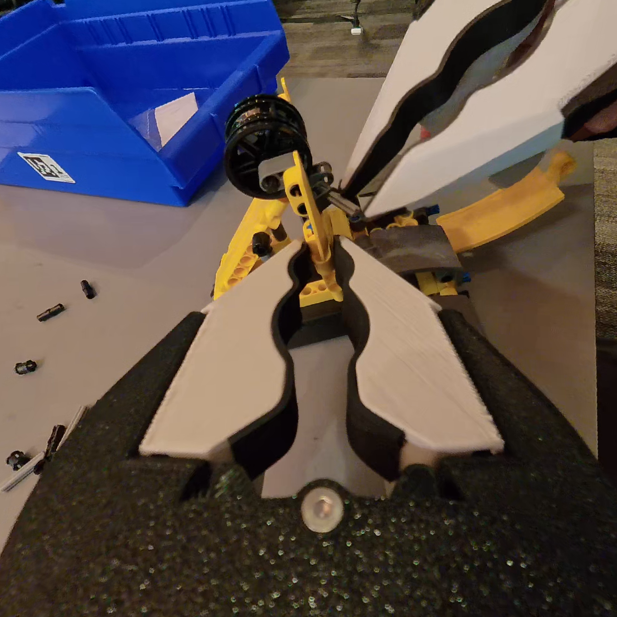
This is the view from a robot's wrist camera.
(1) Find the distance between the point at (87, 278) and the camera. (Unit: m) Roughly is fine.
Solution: 0.27
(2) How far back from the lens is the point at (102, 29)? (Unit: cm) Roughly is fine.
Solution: 39
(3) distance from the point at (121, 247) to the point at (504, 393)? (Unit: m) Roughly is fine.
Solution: 0.29
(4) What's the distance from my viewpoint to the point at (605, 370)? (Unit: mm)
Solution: 265
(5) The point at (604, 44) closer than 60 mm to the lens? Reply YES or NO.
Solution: NO
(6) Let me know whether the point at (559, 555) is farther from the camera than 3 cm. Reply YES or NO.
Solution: YES
